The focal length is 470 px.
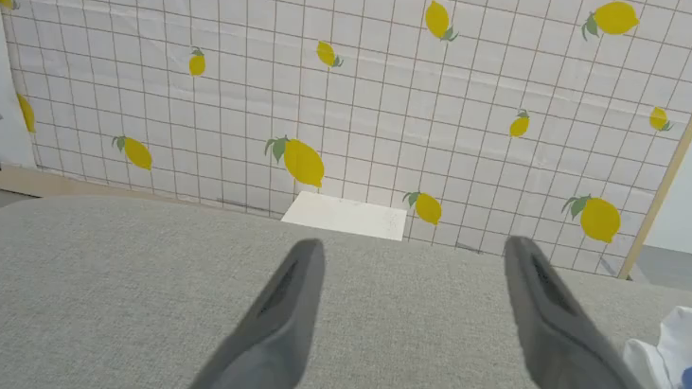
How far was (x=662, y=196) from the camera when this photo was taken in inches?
32.38

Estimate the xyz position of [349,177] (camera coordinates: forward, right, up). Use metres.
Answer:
(0.945, 0.007, 0.035)

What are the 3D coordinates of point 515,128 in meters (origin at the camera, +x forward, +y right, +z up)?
(0.837, 0.310, 0.123)

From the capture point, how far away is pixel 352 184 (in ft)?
3.113

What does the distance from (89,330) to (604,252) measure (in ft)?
3.012

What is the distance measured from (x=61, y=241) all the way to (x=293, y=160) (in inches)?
23.67

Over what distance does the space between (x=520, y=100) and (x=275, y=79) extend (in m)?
0.447

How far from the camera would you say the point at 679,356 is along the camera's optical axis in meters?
0.271

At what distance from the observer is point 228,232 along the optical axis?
405mm

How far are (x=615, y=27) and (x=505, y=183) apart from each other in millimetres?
322

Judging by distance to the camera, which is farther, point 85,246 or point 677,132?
point 677,132

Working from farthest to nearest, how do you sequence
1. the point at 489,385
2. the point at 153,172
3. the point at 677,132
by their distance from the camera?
the point at 153,172 → the point at 677,132 → the point at 489,385

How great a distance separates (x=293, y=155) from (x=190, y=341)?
693 mm

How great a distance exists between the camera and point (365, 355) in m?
0.273

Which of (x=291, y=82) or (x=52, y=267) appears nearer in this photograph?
(x=52, y=267)

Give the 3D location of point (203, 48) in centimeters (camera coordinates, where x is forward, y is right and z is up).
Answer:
(89.0, -25.8, 26.5)

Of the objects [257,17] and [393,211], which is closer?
[257,17]

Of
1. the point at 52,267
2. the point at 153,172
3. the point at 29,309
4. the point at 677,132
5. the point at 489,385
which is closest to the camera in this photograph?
the point at 489,385

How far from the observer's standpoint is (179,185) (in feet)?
3.374

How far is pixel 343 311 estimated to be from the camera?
1.024 ft

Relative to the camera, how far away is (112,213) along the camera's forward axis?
421 millimetres

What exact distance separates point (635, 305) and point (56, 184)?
3.762ft

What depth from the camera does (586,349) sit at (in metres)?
0.082
